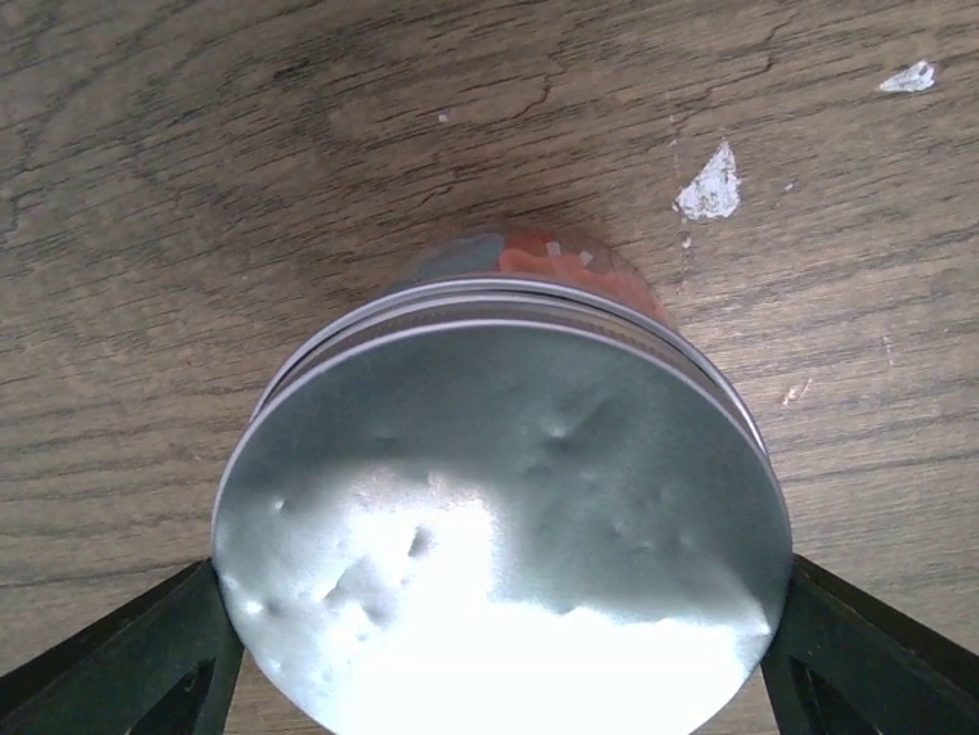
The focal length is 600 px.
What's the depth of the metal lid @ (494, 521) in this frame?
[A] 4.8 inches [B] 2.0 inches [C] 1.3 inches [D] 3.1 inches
[D]

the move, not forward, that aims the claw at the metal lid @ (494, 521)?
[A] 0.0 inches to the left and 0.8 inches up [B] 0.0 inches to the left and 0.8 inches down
[A]

